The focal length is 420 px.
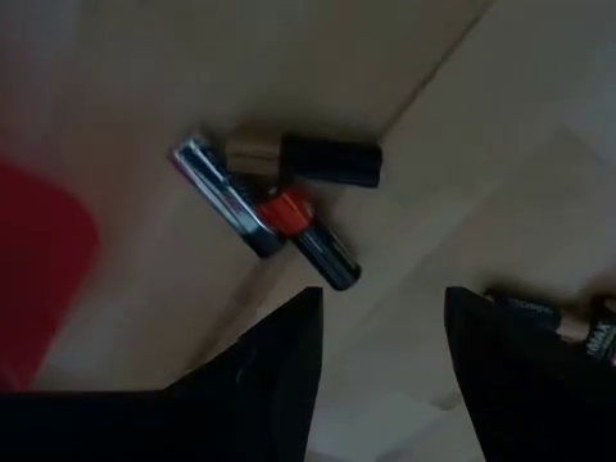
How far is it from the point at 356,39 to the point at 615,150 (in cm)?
9.9

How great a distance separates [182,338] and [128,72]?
11.8 centimetres

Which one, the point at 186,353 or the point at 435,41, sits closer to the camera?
the point at 435,41

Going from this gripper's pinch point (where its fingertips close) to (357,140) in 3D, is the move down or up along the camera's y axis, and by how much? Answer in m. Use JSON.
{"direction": "up", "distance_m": 0.049}

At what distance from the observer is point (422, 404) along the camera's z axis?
226mm

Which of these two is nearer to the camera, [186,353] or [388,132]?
[388,132]

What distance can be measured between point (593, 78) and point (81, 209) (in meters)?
0.179

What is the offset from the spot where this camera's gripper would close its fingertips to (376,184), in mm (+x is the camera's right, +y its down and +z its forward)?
(2, -34, 22)

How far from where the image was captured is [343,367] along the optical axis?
0.207 metres

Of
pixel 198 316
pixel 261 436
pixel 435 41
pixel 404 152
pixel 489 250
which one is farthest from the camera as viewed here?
pixel 198 316

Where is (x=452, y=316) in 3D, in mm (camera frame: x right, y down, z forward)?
(35, 21, 98)

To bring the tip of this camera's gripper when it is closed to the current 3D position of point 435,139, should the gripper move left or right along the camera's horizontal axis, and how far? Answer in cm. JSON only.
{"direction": "right", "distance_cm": 2.3}

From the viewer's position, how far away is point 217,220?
0.516 ft

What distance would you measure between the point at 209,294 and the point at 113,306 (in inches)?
1.67

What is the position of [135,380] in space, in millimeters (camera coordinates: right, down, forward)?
(-86, 75, 215)

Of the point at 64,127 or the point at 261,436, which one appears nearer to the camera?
the point at 261,436

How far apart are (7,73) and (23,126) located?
0.016 m

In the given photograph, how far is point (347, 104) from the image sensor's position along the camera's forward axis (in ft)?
0.429

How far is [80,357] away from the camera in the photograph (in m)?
0.204

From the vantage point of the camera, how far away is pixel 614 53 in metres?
0.118

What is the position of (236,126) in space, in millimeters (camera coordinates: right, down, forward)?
(-23, -34, 136)

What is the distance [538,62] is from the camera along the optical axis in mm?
121

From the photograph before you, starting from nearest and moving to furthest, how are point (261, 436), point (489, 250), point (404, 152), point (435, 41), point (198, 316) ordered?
point (261, 436) → point (435, 41) → point (404, 152) → point (489, 250) → point (198, 316)

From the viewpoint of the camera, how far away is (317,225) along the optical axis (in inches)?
5.55

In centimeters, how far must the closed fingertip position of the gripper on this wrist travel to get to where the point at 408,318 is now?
8.5

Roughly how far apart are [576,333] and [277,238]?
0.143 meters

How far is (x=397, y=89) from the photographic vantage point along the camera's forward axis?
5.01 inches
